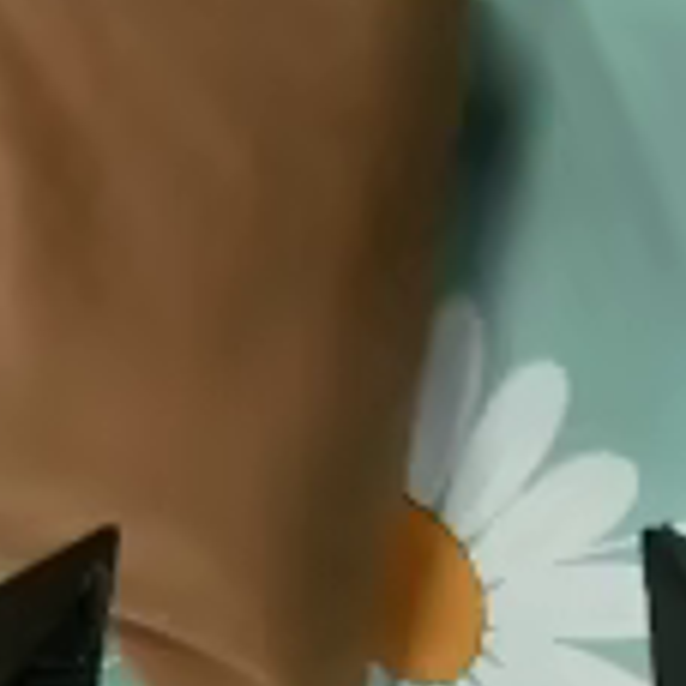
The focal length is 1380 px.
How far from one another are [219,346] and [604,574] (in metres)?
0.08

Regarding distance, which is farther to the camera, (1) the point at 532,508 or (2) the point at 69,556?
(1) the point at 532,508

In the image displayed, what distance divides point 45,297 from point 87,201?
0.03 m

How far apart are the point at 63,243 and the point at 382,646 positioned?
0.11 m

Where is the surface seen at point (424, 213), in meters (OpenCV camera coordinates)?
(0.014, -0.023, 0.243)

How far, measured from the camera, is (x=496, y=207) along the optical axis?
24.1cm

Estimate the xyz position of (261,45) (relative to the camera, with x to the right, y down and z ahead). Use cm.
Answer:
(-1.4, -5.3, 24.2)

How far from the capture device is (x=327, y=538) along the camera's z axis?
268 mm

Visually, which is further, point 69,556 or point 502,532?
point 502,532

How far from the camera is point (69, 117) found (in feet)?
0.91

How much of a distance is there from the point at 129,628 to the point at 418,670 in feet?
0.21

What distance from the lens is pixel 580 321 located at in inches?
9.25

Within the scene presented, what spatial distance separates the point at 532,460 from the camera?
0.816ft

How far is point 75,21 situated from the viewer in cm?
27.0

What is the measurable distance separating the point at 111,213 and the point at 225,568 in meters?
0.07

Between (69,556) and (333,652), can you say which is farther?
(333,652)

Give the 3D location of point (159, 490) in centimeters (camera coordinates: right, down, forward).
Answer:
(-3.7, 3.0, 28.2)

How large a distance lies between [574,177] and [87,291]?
0.350 feet

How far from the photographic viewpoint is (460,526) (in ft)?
0.87

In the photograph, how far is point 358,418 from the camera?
25.8 centimetres

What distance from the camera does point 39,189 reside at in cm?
28.4
